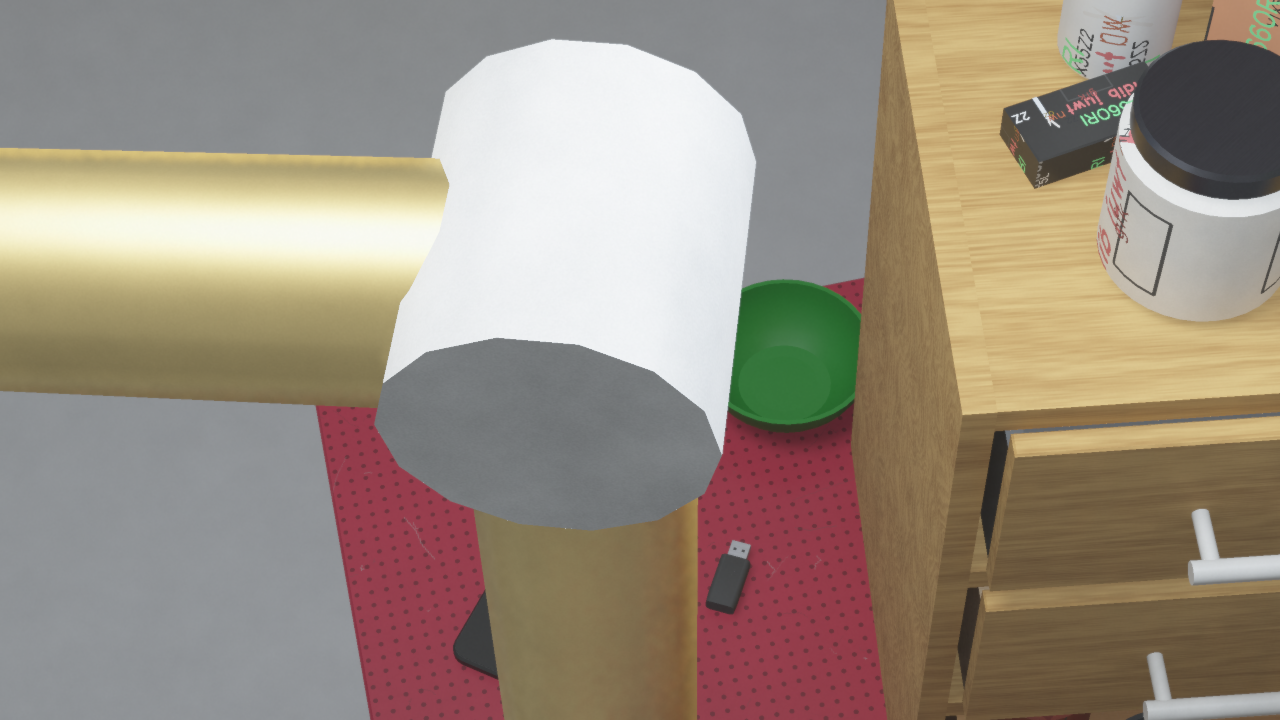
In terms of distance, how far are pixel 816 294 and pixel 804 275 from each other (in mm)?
879

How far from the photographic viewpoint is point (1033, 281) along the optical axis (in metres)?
1.041

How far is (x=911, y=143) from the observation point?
1108 millimetres

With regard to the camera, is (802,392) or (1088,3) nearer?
(1088,3)

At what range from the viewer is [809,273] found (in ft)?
7.877

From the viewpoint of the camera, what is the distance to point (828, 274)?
94.46 inches

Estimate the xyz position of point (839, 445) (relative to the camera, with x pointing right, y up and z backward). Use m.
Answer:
(0.127, -0.054, -1.500)

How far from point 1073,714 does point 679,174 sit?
0.666 m

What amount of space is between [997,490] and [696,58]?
1548mm

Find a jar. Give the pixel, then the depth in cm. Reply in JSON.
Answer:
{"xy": [1197, 184], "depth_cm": 95.3}

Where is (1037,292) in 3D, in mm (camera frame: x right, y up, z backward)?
(175, 30, -1038)

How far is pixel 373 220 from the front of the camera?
0.685m

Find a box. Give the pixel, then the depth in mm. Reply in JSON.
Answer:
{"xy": [1069, 126], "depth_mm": 1065}

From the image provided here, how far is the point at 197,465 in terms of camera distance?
229.1 centimetres

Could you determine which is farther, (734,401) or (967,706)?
(734,401)

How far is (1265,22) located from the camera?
3.333 ft

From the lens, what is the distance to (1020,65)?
1113 mm

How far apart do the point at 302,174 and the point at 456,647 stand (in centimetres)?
75.1

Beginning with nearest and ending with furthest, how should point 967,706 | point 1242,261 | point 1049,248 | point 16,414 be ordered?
point 1242,261
point 1049,248
point 967,706
point 16,414
